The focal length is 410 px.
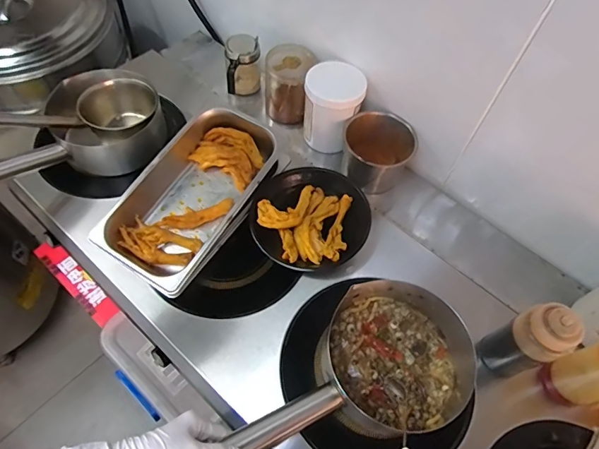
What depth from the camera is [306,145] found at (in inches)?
34.75

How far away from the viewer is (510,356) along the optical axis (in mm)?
603

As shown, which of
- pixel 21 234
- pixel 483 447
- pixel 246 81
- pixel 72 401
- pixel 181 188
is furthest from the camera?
pixel 72 401

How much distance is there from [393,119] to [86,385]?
1322mm

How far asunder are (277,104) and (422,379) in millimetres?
610

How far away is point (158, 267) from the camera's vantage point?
0.673m

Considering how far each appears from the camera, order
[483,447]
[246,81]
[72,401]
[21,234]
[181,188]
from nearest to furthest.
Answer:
[483,447]
[181,188]
[246,81]
[21,234]
[72,401]

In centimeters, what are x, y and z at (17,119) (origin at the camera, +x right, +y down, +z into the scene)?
(-48.0, -17.8, 69.9)

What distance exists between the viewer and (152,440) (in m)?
0.419

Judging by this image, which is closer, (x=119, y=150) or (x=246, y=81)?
(x=119, y=150)

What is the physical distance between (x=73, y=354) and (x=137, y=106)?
989 millimetres

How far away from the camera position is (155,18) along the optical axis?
1236mm

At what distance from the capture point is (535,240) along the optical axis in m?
0.763

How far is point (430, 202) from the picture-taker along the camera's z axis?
2.776 feet

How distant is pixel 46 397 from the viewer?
1371 mm

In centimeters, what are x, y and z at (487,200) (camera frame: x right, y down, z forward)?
(36.4, -4.6, 79.8)

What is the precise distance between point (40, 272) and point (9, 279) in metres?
0.080

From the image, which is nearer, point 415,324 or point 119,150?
point 415,324

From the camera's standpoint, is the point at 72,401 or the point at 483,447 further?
the point at 72,401

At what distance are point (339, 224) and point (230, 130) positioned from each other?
262 mm

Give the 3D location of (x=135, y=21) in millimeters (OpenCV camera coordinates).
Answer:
(-490, -606, 1227)

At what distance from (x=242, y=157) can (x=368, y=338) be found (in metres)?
0.376

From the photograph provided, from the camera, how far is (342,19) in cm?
137.0
